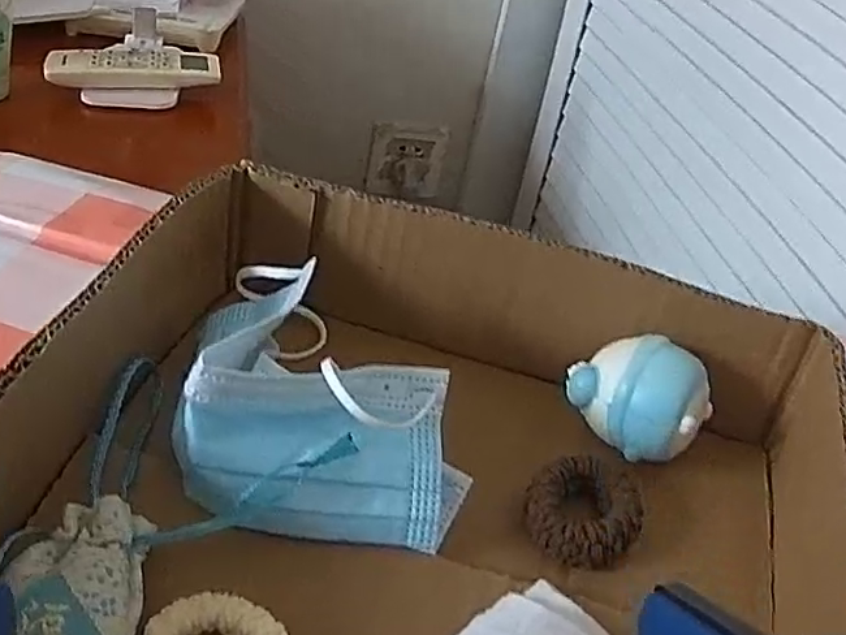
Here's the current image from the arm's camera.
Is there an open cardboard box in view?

Yes

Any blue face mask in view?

Yes

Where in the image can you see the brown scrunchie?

(582, 495)

